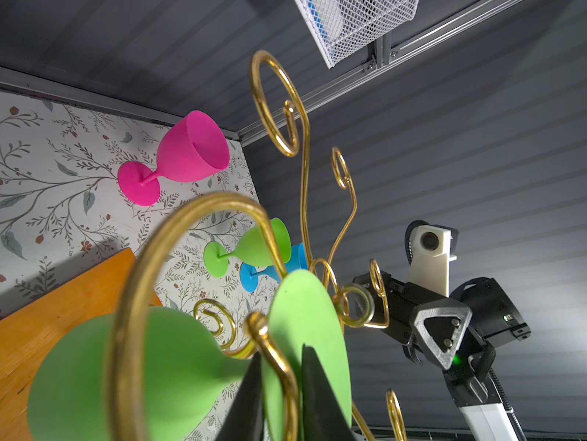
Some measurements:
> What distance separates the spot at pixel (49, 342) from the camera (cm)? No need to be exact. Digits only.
25
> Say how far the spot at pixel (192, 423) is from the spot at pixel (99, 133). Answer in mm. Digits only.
431
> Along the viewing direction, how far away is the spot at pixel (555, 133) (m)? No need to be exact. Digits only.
0.58
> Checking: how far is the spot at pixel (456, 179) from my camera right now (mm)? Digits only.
659
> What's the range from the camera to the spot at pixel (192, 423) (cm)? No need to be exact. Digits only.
10
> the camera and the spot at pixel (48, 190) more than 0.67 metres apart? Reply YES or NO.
NO.
